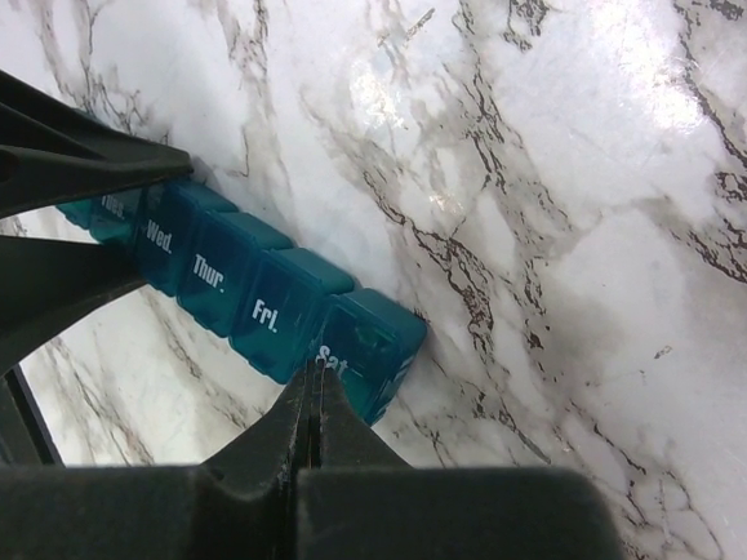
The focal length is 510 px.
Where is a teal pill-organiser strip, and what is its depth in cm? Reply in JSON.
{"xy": [287, 309], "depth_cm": 16.1}
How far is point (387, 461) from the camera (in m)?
0.08
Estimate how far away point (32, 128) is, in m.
0.15
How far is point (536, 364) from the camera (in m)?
0.14
